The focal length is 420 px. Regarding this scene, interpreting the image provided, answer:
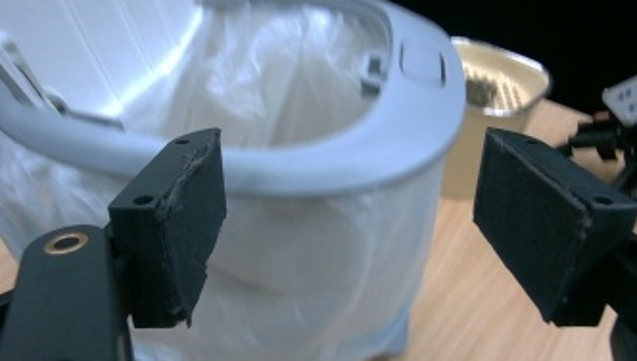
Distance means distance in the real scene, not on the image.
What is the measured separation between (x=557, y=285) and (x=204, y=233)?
71 mm

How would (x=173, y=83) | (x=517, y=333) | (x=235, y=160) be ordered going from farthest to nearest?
(x=517, y=333), (x=173, y=83), (x=235, y=160)

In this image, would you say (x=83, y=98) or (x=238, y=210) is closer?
(x=238, y=210)

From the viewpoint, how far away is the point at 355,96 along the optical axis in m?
0.27

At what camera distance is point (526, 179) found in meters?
0.09

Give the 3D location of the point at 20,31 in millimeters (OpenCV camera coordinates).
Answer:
(-111, -55, 153)

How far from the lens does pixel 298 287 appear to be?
0.17 metres

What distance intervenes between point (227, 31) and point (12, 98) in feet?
0.49

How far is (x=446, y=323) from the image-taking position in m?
0.37

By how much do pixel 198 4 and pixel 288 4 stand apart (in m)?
0.06

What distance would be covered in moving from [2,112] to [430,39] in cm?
19.8

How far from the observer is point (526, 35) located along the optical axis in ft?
3.44

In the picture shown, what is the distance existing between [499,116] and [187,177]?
37.1cm

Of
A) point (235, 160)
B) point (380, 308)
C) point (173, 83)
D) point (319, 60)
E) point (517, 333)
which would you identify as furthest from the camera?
point (517, 333)

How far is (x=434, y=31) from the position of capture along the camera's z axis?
230 mm

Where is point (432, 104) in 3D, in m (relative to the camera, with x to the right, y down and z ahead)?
(0.048, -0.032, 0.173)

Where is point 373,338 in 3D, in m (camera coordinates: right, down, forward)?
(0.029, 0.084, 0.222)

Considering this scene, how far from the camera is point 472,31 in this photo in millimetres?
1166

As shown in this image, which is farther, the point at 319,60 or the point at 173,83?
the point at 319,60

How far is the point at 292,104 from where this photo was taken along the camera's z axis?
0.30 meters

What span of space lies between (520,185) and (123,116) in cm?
18.5

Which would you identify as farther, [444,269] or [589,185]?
[444,269]

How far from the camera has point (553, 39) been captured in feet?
3.27
